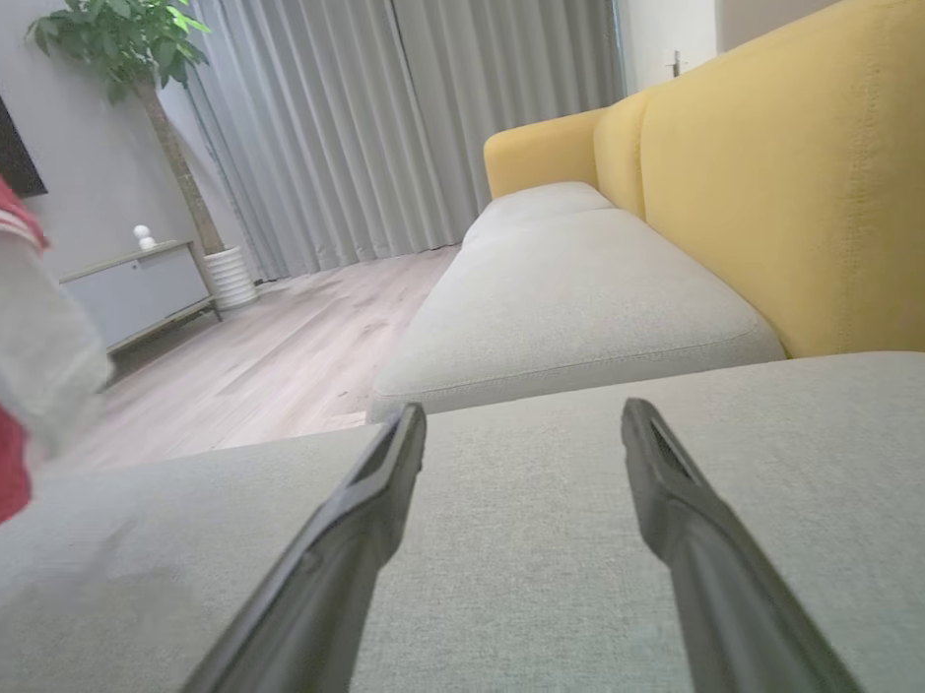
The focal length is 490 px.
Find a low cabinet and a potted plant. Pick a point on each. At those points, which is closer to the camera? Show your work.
Low cabinet: pixel (132, 288), depth ≈ 228.3 cm
Potted plant: pixel (153, 62), depth ≈ 259.1 cm
Comparison: 228.3 < 259.1
Closer: low cabinet
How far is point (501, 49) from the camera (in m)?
3.167
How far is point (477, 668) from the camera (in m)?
0.217
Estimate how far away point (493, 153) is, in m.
2.661
